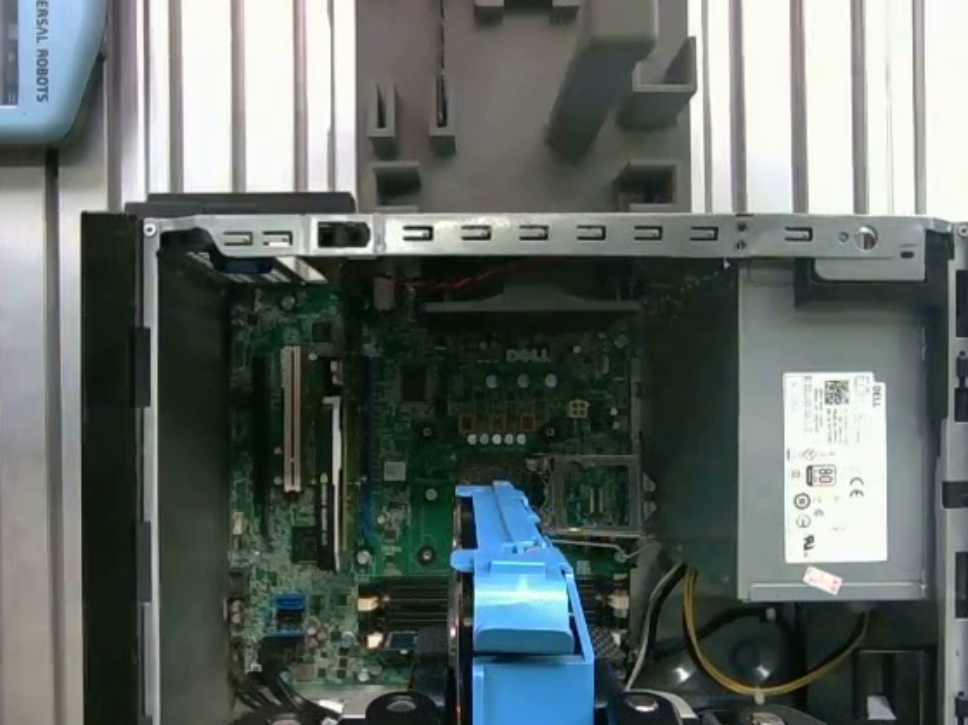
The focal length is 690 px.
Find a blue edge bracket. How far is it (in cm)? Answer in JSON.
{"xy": [532, 646], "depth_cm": 12.2}
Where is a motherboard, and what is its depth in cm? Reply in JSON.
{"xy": [374, 404], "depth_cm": 41.6}
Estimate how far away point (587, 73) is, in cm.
32.7
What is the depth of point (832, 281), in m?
0.268
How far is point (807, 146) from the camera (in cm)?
43.9
